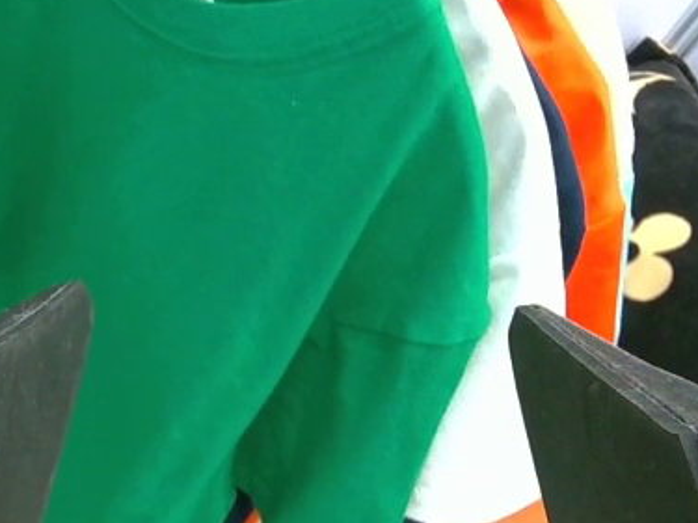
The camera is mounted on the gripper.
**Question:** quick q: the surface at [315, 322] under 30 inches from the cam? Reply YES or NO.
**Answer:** YES

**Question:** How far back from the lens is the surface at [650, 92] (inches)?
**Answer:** 33.3 inches

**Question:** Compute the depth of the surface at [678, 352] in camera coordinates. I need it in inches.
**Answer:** 26.5 inches

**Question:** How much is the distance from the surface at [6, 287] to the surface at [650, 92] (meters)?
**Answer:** 0.730 meters

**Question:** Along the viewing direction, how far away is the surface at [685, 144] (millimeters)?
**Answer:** 776 millimeters

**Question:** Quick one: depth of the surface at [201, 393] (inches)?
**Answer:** 12.0 inches

